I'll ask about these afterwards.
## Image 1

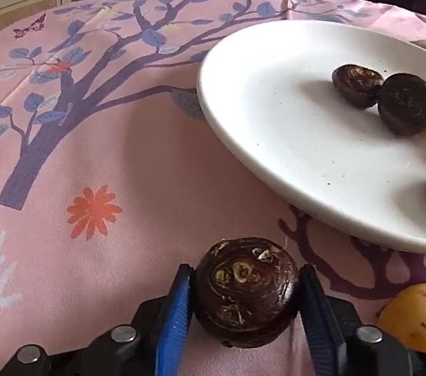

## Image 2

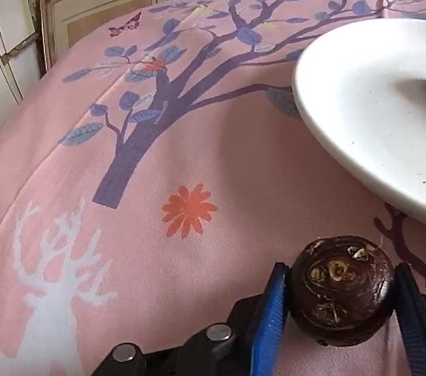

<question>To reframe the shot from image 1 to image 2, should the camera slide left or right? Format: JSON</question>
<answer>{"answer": "left"}</answer>
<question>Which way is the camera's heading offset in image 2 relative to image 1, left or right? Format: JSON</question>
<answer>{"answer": "left"}</answer>
